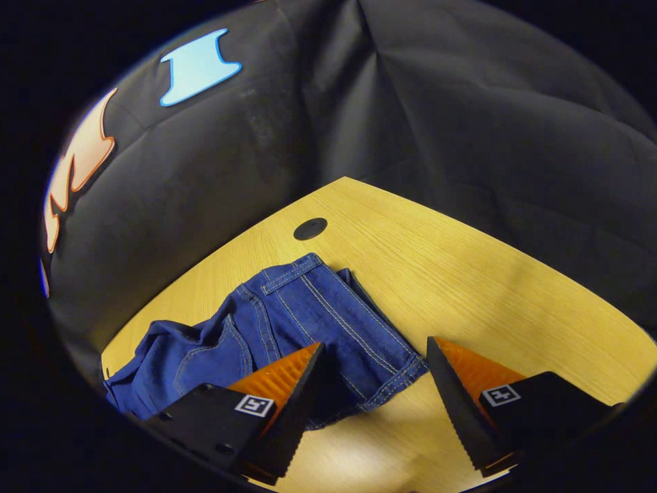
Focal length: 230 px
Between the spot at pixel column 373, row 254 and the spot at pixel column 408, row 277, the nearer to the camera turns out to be the spot at pixel column 408, row 277.
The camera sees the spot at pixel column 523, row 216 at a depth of 396 millimeters.
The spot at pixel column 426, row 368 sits 114 millimeters from the camera.
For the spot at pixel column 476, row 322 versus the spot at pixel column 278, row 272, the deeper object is the spot at pixel column 278, row 272.
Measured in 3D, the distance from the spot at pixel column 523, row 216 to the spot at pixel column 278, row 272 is 584 millimeters.
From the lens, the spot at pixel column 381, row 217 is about 291 millimeters away.
